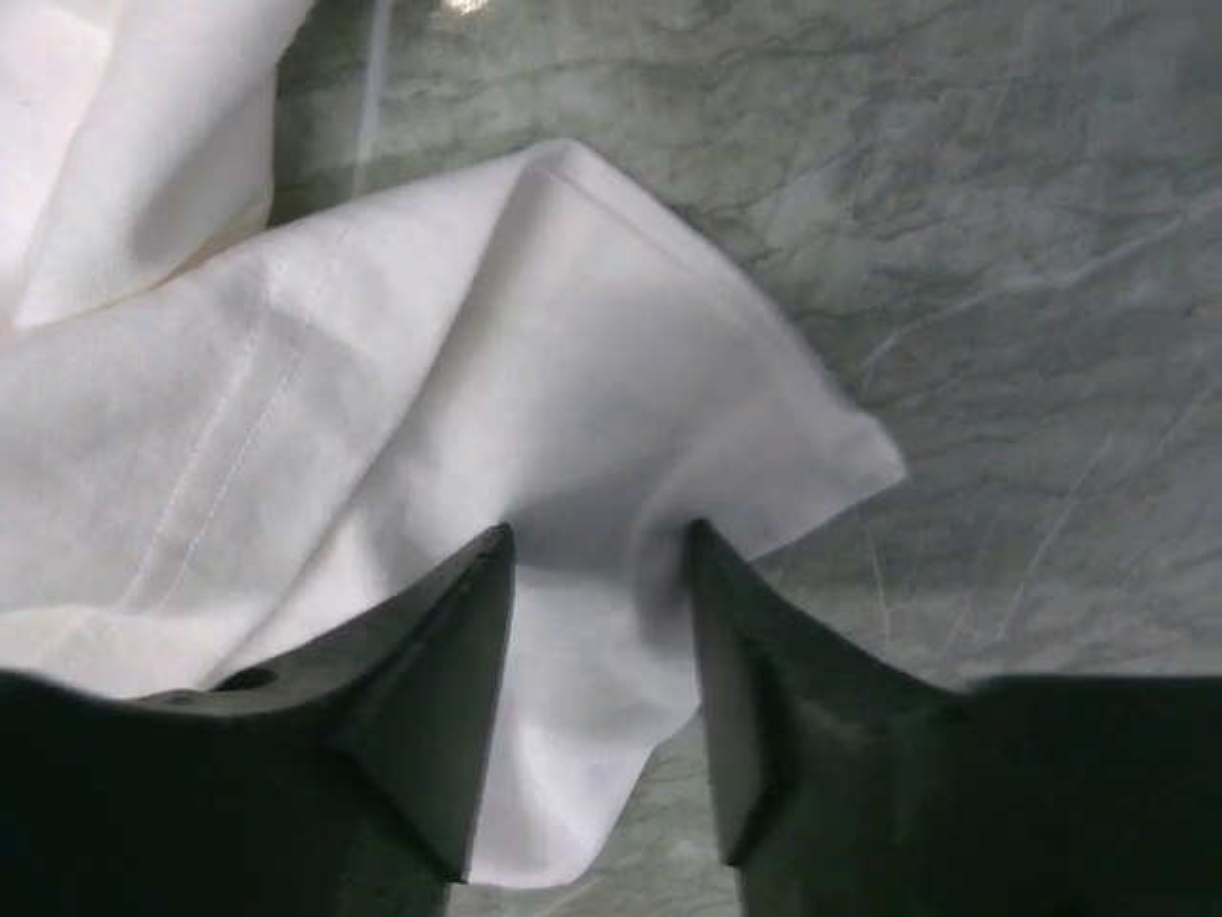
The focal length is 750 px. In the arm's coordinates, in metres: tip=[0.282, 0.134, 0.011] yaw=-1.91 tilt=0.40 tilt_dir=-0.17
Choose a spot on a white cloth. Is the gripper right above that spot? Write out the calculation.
White cloth: pixel (252, 434)
Where the gripper would land: (602, 539)
Gap right in the image ≈ -0.058 m
Gap up in the image ≈ 0.030 m
Image right, in the arm's axes = (cos(yaw), sin(yaw)) = (cos(-1.91), sin(-1.91)) = (-0.333, -0.943)
Image up, in the arm's axes = (-sin(yaw), cos(yaw)) = (0.943, -0.333)
Move = gap right × image right + gap up × image up = -0.058 × (-0.333, -0.943) + 0.030 × (0.943, -0.333) = (0.048, 0.045) m
Goal = tip + move = (0.282, 0.134) + (0.048, 0.045) = (0.330, 0.179) m
Length of the move = √(0.048² + 0.045²) = 0.066 m
Lined up (within 0.02 m)? 0.066 ≥ 0.02, so no
